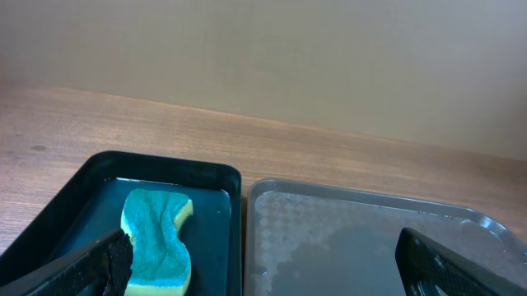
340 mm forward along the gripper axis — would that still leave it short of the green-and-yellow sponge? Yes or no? no
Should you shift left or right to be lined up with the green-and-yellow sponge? left
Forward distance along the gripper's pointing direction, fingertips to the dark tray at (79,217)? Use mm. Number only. 153
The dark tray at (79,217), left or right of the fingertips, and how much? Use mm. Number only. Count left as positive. 199
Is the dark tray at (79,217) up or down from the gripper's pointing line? down
